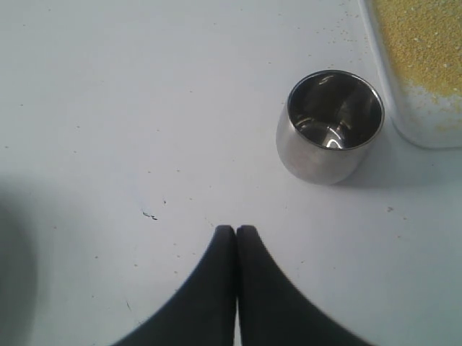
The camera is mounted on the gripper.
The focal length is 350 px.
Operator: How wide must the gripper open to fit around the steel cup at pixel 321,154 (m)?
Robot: Around 0.065m
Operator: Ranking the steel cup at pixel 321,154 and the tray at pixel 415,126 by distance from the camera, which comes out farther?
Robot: The tray
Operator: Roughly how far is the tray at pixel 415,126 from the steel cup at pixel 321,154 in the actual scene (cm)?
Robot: Around 13.5cm
